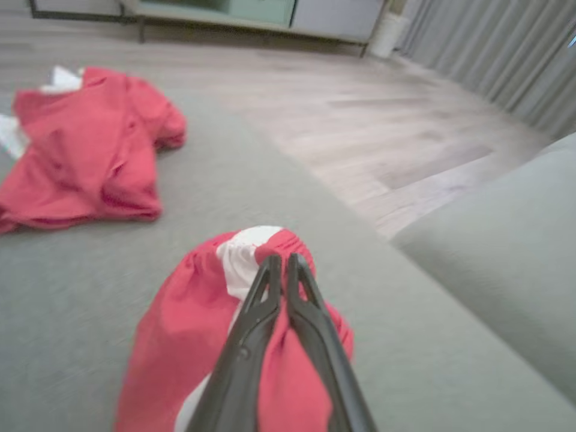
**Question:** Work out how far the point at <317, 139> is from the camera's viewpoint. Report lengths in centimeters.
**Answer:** 132.4

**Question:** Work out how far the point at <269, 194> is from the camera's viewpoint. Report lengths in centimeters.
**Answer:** 33.5

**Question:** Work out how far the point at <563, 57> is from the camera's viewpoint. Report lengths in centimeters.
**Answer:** 246.9

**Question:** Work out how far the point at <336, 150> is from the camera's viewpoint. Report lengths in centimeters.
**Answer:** 129.5

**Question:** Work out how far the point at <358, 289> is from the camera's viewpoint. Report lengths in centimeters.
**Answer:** 25.8

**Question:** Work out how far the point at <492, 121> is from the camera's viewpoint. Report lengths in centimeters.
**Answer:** 236.8

